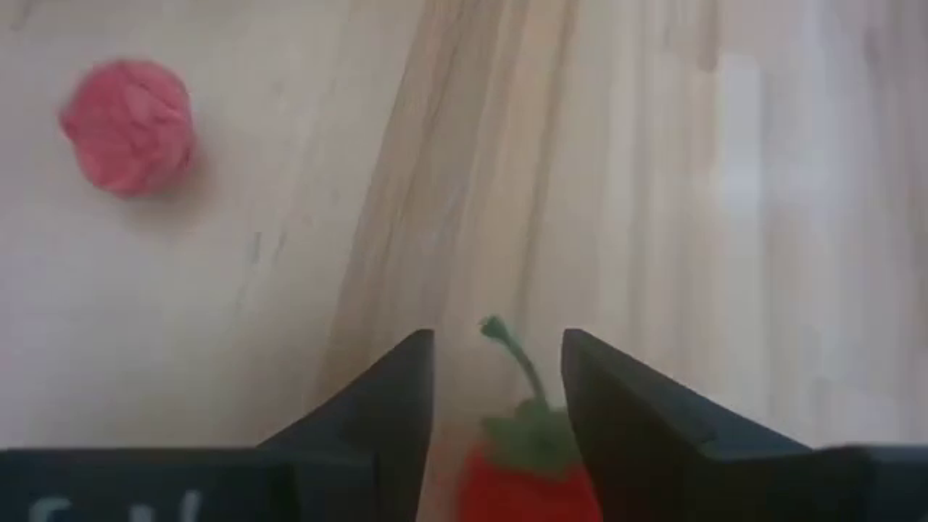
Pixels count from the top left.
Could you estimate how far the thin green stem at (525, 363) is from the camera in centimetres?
The range from the camera to the thin green stem at (525, 363) is 13.7cm.
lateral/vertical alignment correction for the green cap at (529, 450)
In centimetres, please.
To point right at the green cap at (529, 450), I need to shift 0.7cm to the right and 3.1cm down.
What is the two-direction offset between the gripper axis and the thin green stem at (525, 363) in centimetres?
Before approaching the thin green stem at (525, 363), the arm must first move 0.8cm to the right and 1.9cm down.
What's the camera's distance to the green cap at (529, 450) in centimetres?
The z-distance from the camera to the green cap at (529, 450) is 12.0cm.
